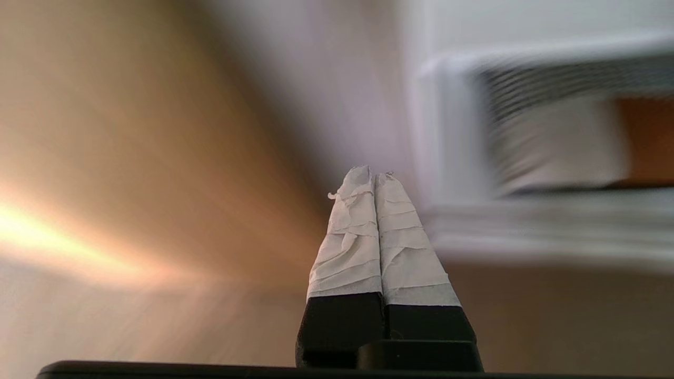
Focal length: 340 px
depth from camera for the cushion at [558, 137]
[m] 0.703 meters
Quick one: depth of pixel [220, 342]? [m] 0.893 meters
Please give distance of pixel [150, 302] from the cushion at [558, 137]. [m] 1.139 meters
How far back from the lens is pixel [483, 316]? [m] 0.762 meters
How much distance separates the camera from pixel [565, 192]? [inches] 28.3 inches
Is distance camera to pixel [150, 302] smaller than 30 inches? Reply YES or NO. NO
